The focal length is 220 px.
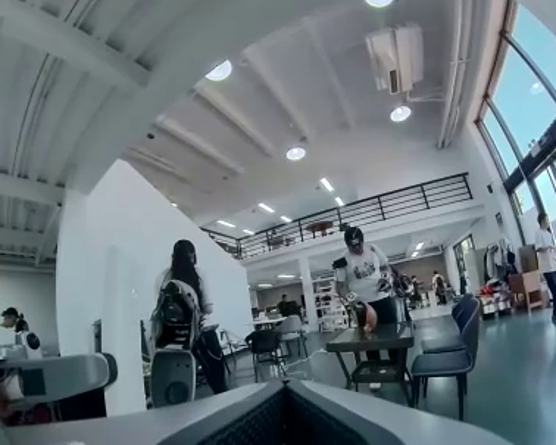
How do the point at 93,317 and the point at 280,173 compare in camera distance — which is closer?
the point at 93,317

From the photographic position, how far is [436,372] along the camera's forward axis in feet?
3.08

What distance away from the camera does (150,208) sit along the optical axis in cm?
366.1

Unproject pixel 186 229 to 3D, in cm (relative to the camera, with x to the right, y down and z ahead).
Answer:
(-179.9, 8.7, 430.1)

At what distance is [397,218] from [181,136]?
20.550 feet

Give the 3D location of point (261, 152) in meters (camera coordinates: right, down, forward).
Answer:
(-0.559, -2.303, 7.486)

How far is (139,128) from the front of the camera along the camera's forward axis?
1490mm

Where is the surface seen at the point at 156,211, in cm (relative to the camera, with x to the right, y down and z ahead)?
(-210.8, -25.4, 375.4)

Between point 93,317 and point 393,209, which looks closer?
point 93,317

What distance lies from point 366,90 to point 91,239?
613.6 centimetres

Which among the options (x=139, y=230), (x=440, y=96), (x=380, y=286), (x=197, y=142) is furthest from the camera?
(x=197, y=142)

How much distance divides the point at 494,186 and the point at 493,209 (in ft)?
1.76

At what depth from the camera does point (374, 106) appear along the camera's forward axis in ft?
18.12

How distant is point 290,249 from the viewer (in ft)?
21.75

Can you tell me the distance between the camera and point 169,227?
12.800 ft

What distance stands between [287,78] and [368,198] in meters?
3.65

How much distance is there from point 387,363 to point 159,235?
372.8cm

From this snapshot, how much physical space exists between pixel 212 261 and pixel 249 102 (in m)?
4.17

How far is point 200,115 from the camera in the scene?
19.521ft

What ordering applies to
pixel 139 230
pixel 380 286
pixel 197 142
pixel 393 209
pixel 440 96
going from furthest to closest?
pixel 197 142, pixel 393 209, pixel 440 96, pixel 139 230, pixel 380 286

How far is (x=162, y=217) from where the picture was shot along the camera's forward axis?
3833 millimetres

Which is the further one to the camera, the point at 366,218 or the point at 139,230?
the point at 366,218

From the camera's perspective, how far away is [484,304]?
9.348 feet
